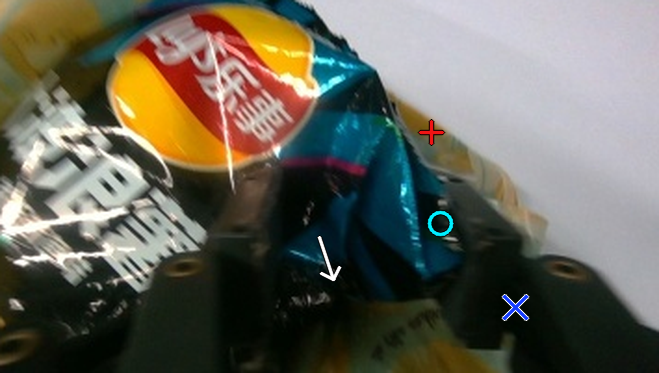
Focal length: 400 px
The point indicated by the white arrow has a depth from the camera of 4 in.
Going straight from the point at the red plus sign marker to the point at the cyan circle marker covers 4 in.
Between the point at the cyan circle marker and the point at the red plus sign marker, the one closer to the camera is the point at the cyan circle marker.
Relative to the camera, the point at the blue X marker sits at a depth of 3 in.
